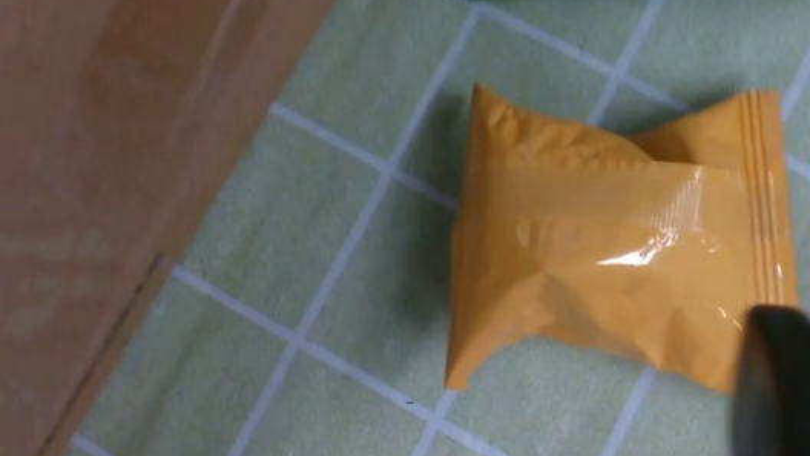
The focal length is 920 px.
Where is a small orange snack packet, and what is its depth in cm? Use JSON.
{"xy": [635, 246], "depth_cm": 20.4}
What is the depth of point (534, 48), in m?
0.249
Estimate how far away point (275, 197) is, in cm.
24.8
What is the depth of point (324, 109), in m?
0.251
